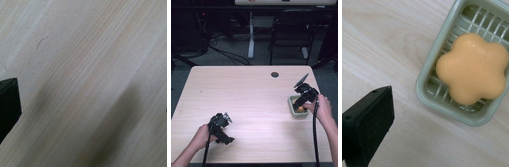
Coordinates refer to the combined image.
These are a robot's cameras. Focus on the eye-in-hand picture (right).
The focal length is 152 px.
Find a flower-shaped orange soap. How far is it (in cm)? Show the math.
Location: (473, 68)
Edges: (458, 103), (485, 41)
Span in the image = sqrt((485 - 458)^2 + (103 - 41)^2) = 68 px
True span: about 5.8 cm
Depth = focal length * true span / span in the image = 152 * 5.8 / 68 = 13.0 cm
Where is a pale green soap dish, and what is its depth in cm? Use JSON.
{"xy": [436, 49], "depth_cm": 15.4}
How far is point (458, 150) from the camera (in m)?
0.191
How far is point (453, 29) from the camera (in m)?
0.164
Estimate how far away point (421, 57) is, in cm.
17.6
